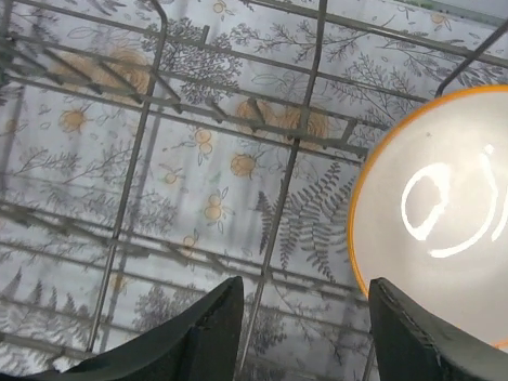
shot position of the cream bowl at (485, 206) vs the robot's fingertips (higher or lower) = higher
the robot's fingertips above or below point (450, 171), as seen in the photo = below
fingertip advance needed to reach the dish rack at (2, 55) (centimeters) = 23.5
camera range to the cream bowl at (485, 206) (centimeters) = 18.9
